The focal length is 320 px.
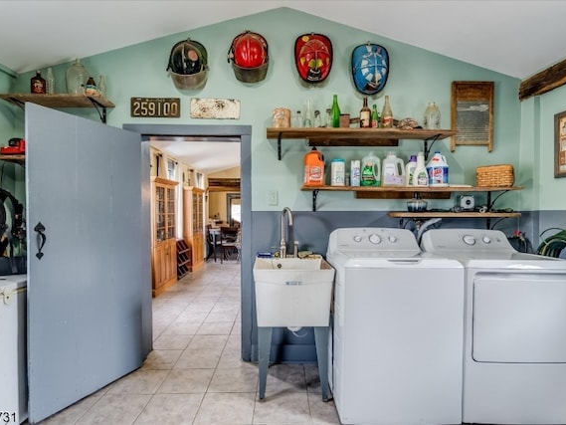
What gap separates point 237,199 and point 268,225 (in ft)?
28.3

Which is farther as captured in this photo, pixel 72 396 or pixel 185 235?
pixel 185 235

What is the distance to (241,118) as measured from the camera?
2.46 metres

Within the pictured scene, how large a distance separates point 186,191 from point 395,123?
198 inches

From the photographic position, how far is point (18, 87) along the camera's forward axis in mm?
2410

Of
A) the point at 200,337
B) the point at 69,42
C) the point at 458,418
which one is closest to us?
the point at 458,418

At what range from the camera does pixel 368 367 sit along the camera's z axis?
68.1 inches

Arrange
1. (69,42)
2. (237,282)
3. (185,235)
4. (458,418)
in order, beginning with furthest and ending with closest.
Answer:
(185,235) > (237,282) > (69,42) > (458,418)

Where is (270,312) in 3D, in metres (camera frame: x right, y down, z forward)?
(-0.08, 0.60, 1.92)

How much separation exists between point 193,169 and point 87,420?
20.3 ft

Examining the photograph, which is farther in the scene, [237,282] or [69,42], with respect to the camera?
[237,282]

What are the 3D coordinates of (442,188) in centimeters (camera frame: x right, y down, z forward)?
(112, -17, 223)

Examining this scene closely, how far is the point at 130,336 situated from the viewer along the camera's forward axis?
2326 millimetres

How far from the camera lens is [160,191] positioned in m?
4.84

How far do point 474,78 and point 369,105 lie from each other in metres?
0.84

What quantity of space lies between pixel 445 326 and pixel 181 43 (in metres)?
2.55

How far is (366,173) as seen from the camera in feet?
7.55

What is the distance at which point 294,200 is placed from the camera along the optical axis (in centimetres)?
248

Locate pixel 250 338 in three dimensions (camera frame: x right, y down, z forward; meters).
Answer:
(-0.26, 1.00, 2.50)

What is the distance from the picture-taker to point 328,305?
1917mm

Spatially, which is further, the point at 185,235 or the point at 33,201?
the point at 185,235

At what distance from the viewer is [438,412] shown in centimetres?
174

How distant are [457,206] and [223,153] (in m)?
5.29
